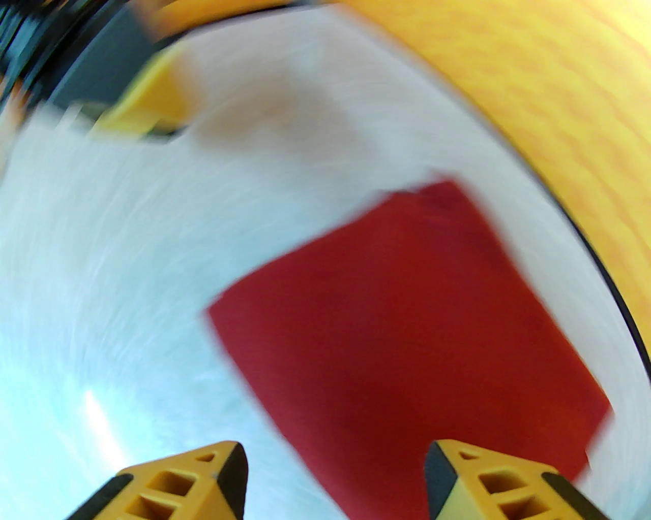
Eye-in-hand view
lens-to-pixel x=566, y=441 distance	20.0 centimetres.
distance camera to pixel x=564, y=122	25.2 centimetres.
pixel x=430, y=87 depth (from camera)	36.8 centimetres.
